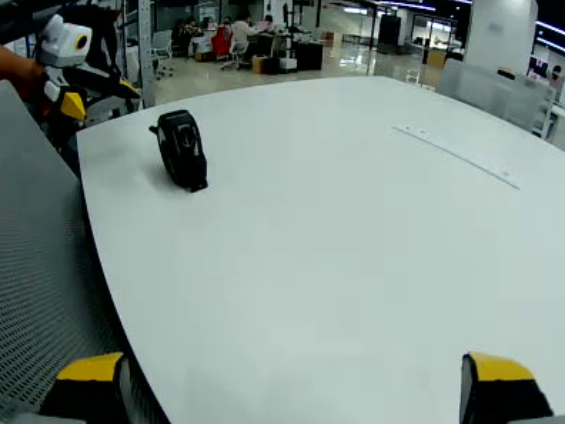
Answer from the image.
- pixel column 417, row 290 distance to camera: 245 mm
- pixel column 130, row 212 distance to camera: 327 mm
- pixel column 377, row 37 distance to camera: 5182 mm
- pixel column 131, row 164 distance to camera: 426 mm
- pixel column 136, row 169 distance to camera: 414 mm
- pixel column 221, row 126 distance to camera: 550 mm
